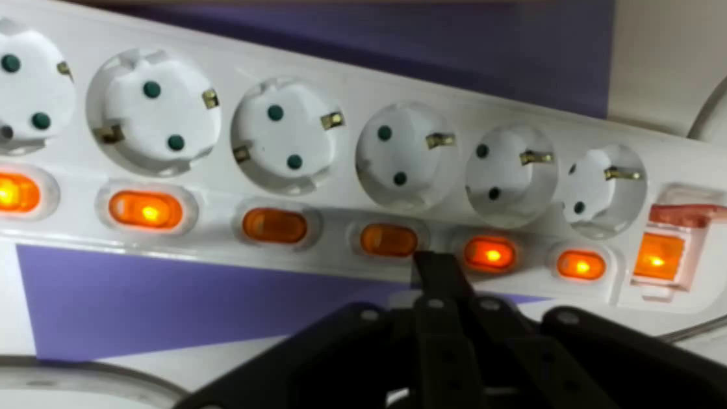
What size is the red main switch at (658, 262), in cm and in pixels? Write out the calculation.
Actual size ≈ 1.9 cm
Opposite edges: (656, 278), (662, 235)
Apparent size = √((662 - 656)² + (278 - 235)²) = 43 px
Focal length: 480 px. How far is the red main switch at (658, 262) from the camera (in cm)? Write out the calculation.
Depth = focal length × actual size / apparent size = 480 × 1.9 / 43 = 21.2 cm
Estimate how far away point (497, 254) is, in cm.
18.7
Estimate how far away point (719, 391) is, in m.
0.09
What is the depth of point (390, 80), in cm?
16.1
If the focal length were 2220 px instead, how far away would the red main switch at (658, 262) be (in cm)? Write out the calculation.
Depth = focal length × actual size / apparent size = 2220 × 1.9 / 43 = 98.1 cm
